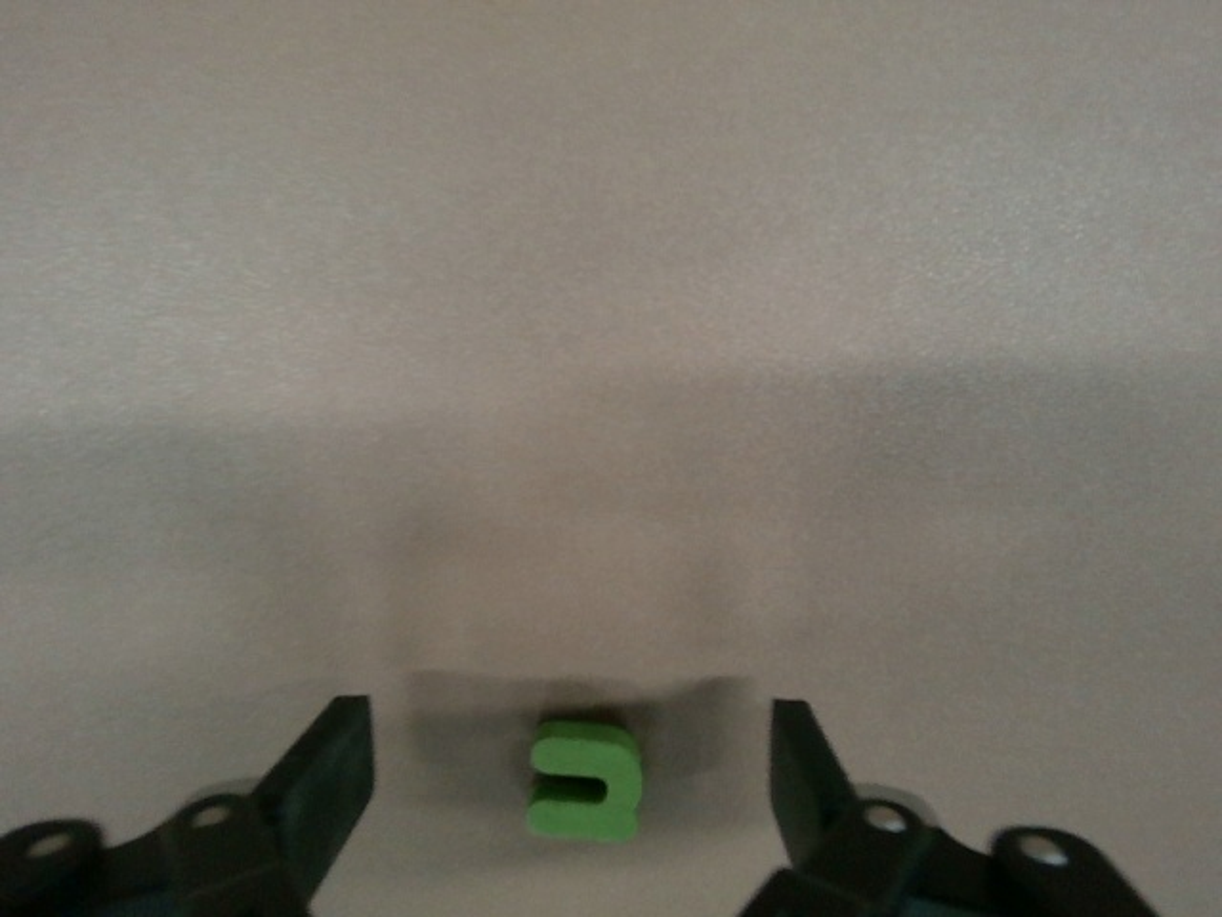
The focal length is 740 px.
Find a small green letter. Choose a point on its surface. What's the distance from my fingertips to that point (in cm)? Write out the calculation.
Where the fingertips would meet: pixel (570, 746), depth ≈ 16.4 cm
Small green letter: pixel (587, 763), depth ≈ 15.6 cm
Forward = object depth − fingertip depth = 15.6 − 16.4 = -0.8 cm
Right of the fingertips ≈ 0.4 cm
Down from the fingertips ≈ 0.0 cm
Total distance = √(forward² + right² + down²) = √((-0.8)² + 0.4² + 0.0²) = 0.9 cm
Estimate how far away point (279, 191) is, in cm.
14.8
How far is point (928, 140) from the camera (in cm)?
14.9
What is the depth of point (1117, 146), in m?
0.15
